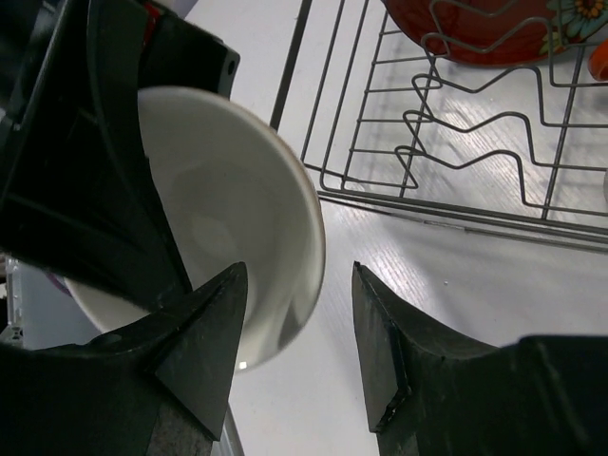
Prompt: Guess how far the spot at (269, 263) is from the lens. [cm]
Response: I'd estimate 16.6 cm.

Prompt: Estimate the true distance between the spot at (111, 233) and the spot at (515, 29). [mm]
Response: That's roughly 265 mm.

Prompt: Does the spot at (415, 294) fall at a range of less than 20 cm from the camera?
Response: no

